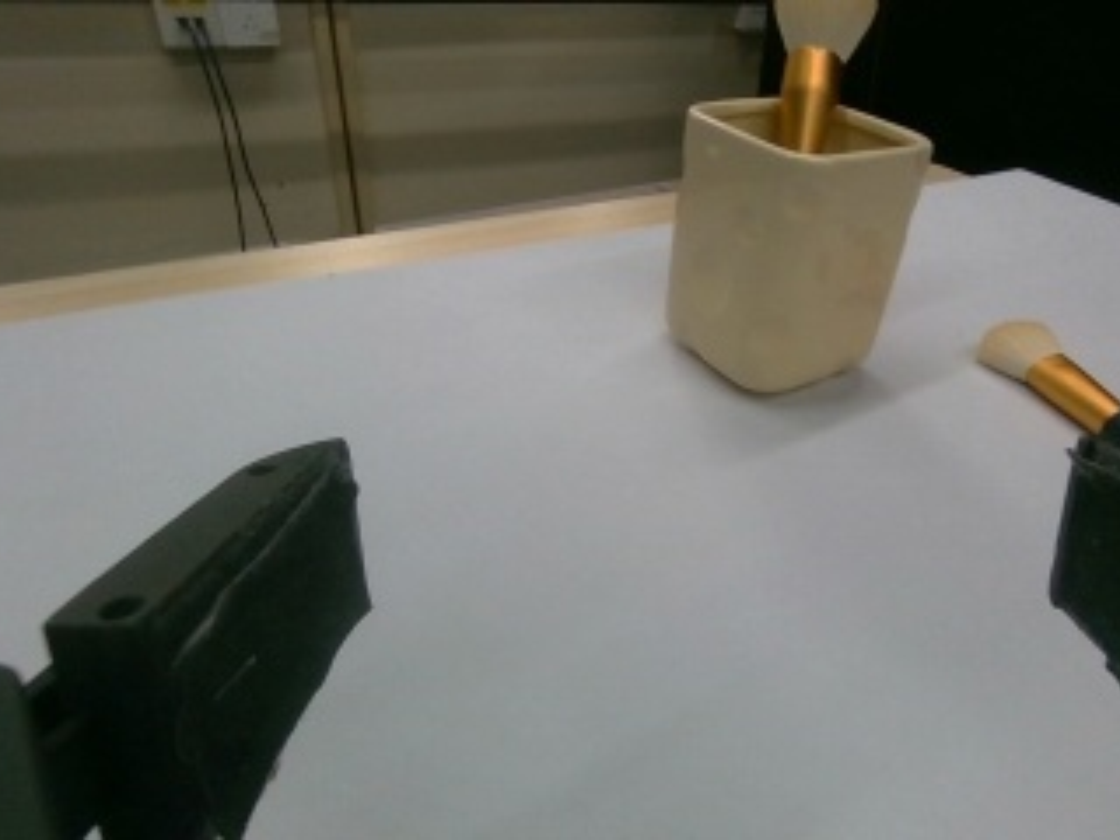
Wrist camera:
Horizontal move in the image needed to bring the cream square ceramic cup to the gold ferrule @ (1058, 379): right.
For the gold ferrule versus the cream square ceramic cup in the camera frame, the vertical direction is down.
